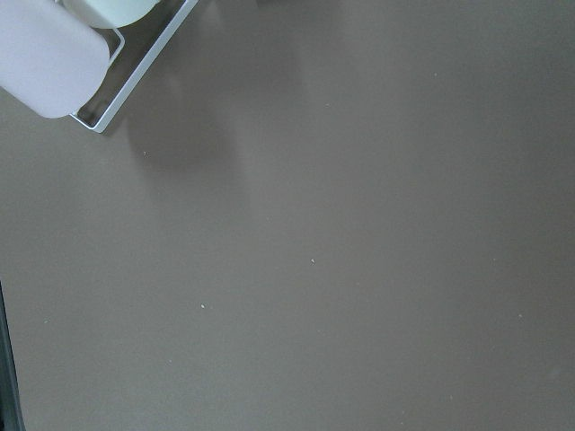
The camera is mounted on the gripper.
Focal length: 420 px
The point at (45,150) sits 40.1 centimetres from the camera.
Taking depth into account, the point at (45,150) and the point at (276,288) are 25.8 centimetres apart.
The distance separating the point at (176,377) and the point at (48,244) is roughly 17.6 centimetres.
Relative to the camera, the point at (491,137) sits at a depth of 37.2 centimetres.
